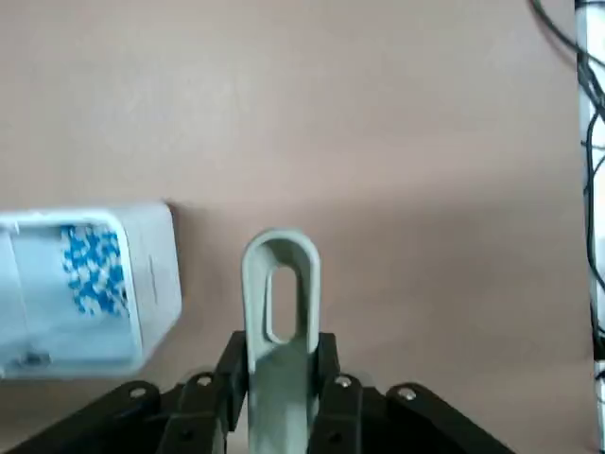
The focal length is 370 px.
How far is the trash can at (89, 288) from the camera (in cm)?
33.3
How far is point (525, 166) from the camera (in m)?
0.40
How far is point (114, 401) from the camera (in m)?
0.10
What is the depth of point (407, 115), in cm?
39.3
